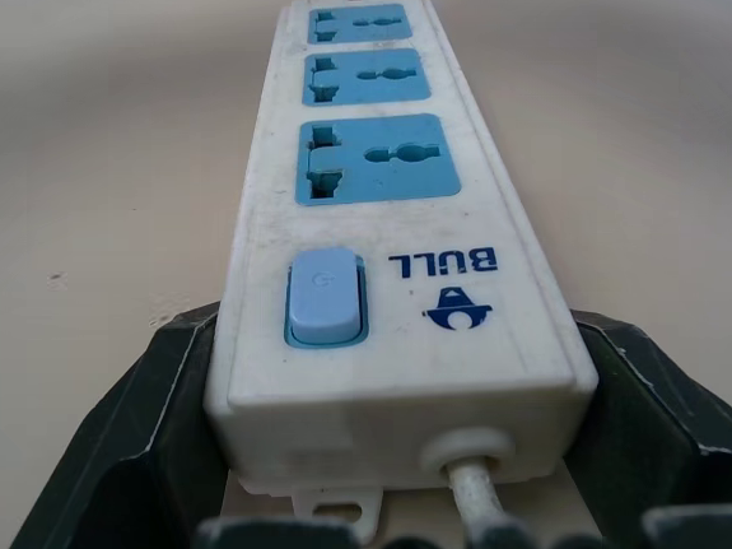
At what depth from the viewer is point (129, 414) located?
0.197 ft

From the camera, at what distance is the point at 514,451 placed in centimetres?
7.6

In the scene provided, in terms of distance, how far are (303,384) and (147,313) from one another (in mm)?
80

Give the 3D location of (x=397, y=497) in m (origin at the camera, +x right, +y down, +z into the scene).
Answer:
(0.006, 0.041, 0.092)

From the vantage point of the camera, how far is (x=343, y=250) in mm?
82

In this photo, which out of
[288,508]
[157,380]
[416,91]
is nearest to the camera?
[157,380]

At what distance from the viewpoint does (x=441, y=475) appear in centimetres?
7.8

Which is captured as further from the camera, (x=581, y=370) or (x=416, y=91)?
(x=416, y=91)

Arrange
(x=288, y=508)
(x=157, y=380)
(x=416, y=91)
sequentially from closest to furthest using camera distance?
(x=157, y=380) < (x=288, y=508) < (x=416, y=91)

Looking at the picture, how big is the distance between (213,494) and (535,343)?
0.165 feet

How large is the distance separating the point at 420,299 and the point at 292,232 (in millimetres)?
27

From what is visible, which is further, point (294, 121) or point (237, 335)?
point (294, 121)

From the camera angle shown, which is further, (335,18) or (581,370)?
(335,18)

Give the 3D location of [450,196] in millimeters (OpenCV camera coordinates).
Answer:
(16, -15, 95)

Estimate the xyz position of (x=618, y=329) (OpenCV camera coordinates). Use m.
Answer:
(0.037, 0.008, 0.075)

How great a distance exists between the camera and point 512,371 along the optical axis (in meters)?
0.069

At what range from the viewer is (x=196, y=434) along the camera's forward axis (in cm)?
6.5

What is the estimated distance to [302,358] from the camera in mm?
71

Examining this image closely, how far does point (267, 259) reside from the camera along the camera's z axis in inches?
3.33

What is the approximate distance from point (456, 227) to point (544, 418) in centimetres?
3.5

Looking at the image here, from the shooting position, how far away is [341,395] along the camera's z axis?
0.067m

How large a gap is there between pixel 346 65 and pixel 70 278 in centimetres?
10.0

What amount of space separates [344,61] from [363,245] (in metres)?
0.079
